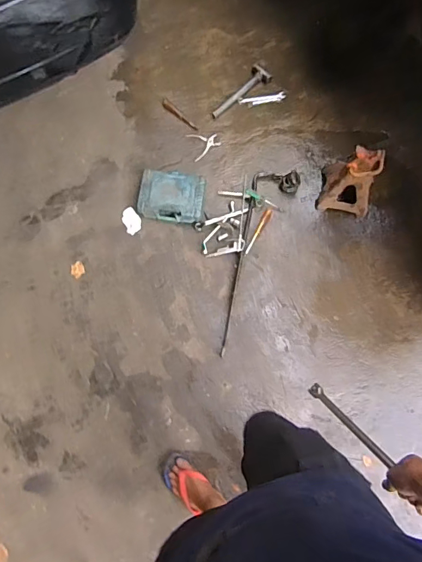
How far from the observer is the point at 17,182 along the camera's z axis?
1575mm

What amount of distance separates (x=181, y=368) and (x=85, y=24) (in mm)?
1242

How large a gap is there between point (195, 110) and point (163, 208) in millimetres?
435

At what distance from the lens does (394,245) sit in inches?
60.24

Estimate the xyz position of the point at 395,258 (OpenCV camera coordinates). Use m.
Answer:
(0.669, -0.077, 1.521)

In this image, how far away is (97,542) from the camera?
1209 millimetres

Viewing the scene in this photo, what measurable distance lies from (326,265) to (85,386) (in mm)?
938

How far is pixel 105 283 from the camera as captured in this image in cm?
147.8

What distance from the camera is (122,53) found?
1.776 m

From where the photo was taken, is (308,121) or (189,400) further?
(308,121)

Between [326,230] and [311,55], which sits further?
[311,55]

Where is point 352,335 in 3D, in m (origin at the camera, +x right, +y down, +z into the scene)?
(0.484, 0.192, 1.422)

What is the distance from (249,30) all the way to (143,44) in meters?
0.437

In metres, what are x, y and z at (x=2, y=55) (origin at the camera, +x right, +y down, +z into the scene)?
(-0.714, -0.766, 1.488)

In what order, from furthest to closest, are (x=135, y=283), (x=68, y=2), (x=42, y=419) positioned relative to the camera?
1. (x=68, y=2)
2. (x=135, y=283)
3. (x=42, y=419)

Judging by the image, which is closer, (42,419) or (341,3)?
(42,419)

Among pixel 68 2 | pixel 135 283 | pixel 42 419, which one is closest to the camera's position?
pixel 42 419

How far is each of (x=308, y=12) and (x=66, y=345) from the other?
1.527 metres

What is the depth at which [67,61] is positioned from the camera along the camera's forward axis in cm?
155.8

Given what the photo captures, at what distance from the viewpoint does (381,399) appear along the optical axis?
135.3cm

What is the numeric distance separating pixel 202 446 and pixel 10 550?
2.092 feet

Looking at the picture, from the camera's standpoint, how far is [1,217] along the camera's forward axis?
1.525 metres

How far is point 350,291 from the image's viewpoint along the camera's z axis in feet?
4.859
